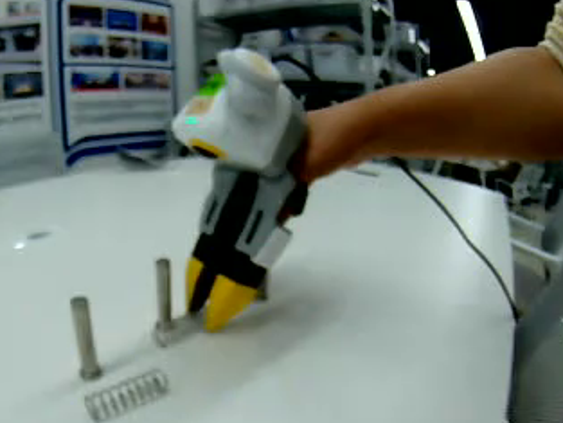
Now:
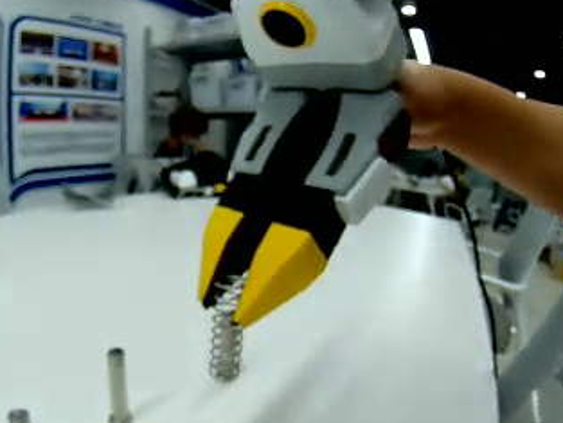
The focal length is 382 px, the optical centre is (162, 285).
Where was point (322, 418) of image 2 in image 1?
[339, 336]
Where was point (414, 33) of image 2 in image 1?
[461, 4]
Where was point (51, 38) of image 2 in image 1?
[99, 11]
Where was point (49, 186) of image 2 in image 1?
[104, 152]
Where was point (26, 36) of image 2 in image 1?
[74, 10]
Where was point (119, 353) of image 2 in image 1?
[166, 263]
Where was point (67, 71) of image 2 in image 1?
[117, 41]
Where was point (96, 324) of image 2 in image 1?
[144, 259]
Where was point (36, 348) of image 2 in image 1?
[90, 276]
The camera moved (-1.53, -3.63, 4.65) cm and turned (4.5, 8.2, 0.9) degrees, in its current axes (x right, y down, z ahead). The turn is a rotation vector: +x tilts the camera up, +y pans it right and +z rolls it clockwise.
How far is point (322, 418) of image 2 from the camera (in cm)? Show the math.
In image 1: (339, 336)
Lens distortion: too large to triangulate
Depth by eye: about 25.4 cm
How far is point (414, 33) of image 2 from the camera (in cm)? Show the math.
In image 1: (461, 4)
Lens distortion: too large to triangulate
Depth by eye: about 286.0 cm
